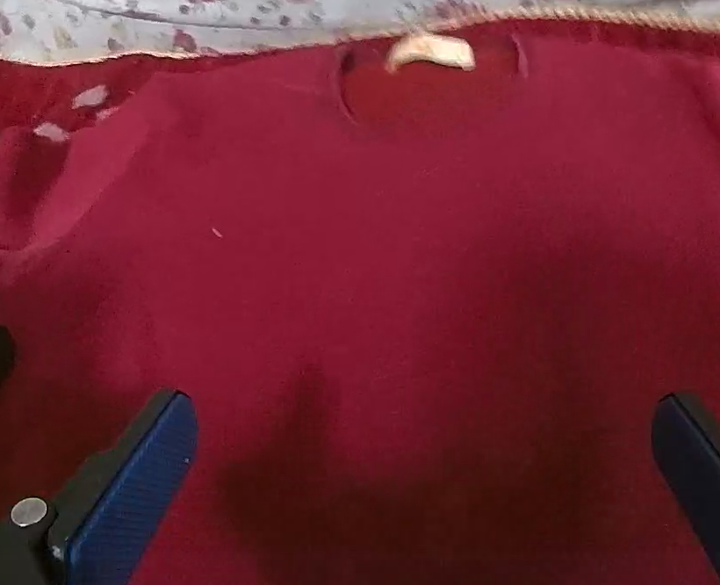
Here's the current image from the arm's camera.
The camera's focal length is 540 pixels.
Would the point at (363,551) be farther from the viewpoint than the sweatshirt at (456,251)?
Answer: no
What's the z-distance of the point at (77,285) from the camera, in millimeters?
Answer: approximately 205 millimeters
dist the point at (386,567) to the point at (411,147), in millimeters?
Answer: approximately 168 millimeters
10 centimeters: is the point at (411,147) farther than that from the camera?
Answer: yes
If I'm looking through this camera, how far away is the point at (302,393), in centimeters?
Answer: approximately 16.4 centimeters
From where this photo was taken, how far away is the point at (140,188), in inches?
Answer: approximately 9.4 inches
